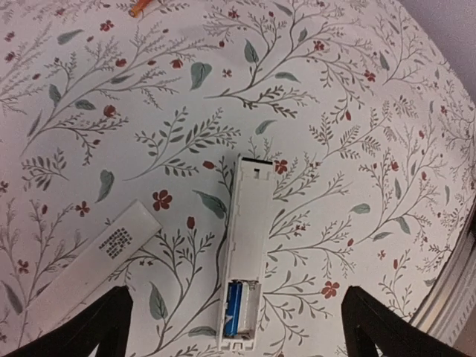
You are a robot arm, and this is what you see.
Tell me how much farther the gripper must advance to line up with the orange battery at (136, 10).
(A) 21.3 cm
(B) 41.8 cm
A
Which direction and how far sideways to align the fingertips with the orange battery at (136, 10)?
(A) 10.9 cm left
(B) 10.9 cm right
A
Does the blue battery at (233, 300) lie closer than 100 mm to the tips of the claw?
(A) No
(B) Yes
B
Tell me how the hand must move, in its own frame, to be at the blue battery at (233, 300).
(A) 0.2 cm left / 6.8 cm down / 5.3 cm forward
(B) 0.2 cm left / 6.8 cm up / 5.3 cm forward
A
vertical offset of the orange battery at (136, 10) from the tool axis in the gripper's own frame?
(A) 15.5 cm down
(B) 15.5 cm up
B
